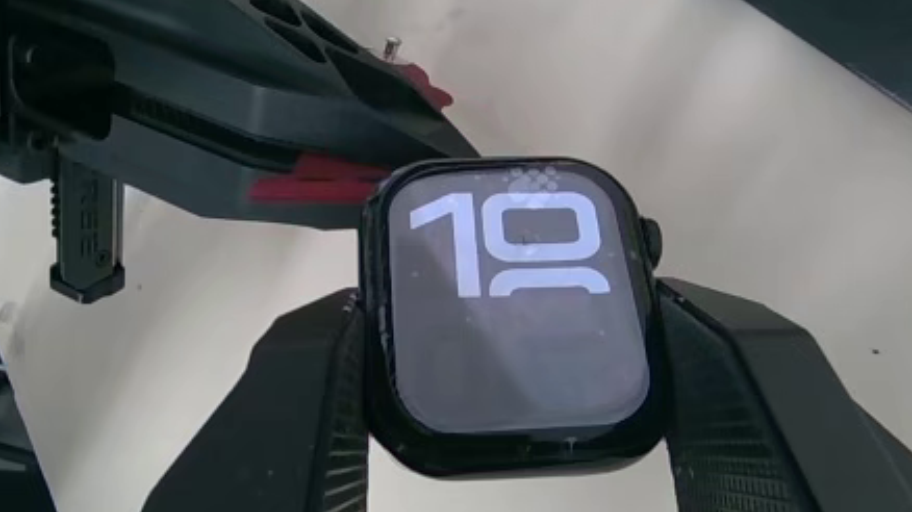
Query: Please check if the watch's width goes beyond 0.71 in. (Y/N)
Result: Y
